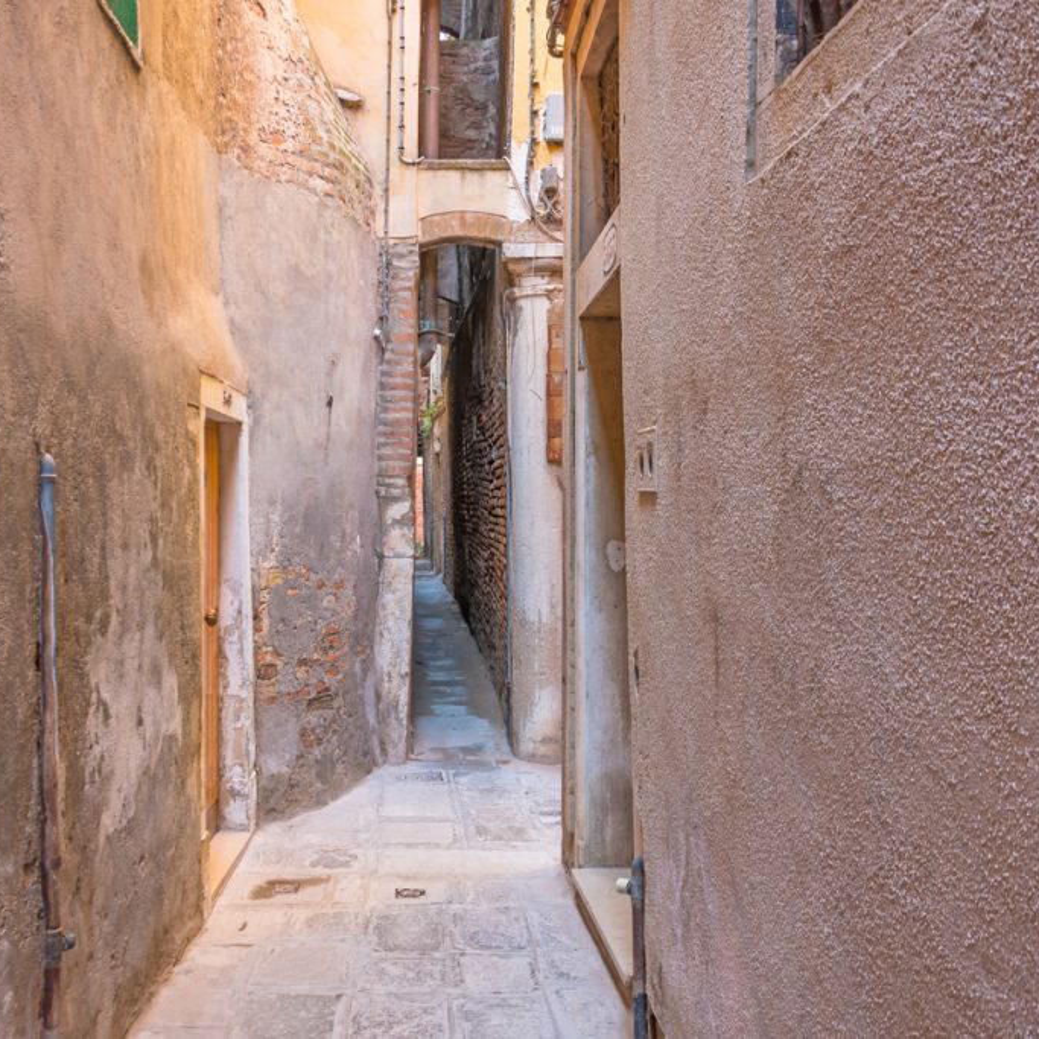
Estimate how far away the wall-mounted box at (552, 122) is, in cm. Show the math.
Opposite edges: (554, 92), (552, 145)
Physical size ≈ 38.2 cm
Size in pixels = √((554 - 552)² + (145 - 92)²) = 53 px
Focal length ≈ 1000 px
Depth = focal length · physical size / size in pixels = 1000 · 38.2 / 53 = 720.8 cm
